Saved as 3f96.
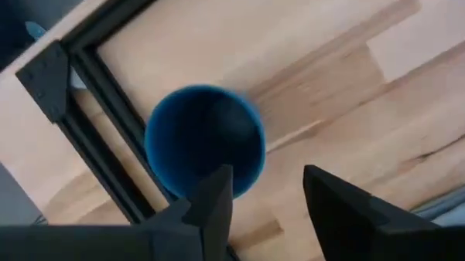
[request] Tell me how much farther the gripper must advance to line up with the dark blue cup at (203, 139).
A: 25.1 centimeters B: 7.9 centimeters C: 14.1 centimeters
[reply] C: 14.1 centimeters
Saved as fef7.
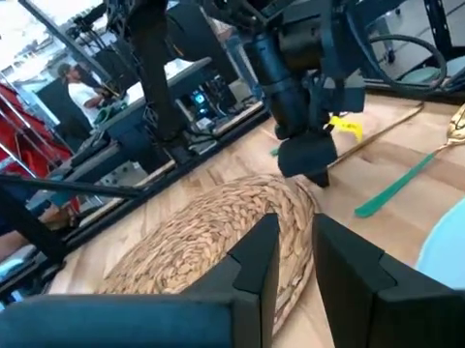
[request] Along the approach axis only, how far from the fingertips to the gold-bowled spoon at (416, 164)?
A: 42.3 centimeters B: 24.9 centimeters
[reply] B: 24.9 centimeters
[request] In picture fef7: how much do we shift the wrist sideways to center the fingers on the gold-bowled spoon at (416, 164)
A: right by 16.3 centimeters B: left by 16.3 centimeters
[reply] A: right by 16.3 centimeters
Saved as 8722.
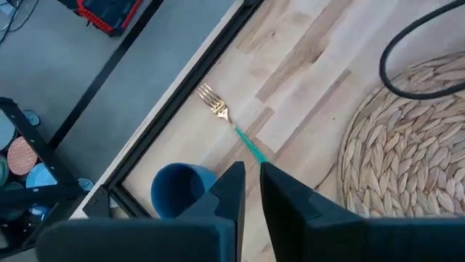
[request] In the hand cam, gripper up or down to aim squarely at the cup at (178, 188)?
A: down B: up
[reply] A: down
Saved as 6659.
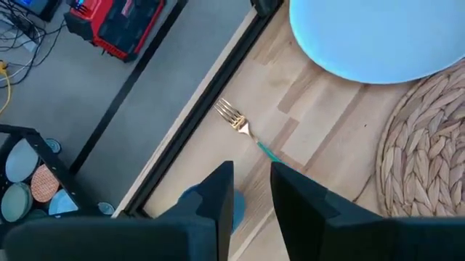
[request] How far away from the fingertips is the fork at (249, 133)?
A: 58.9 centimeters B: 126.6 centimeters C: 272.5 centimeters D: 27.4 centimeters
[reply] D: 27.4 centimeters
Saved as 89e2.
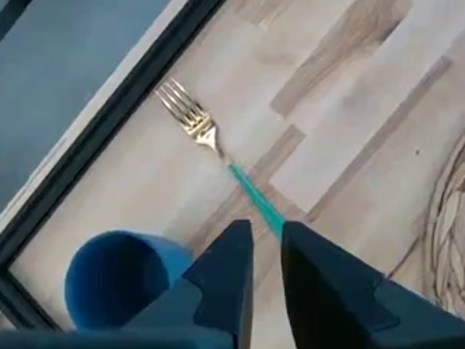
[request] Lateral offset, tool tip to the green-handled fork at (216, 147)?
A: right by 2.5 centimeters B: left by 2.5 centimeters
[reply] B: left by 2.5 centimeters
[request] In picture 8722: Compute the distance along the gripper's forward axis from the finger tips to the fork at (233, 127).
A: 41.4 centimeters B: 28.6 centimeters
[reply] B: 28.6 centimeters
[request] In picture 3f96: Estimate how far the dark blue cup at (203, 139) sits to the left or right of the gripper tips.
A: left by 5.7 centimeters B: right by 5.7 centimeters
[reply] A: left by 5.7 centimeters
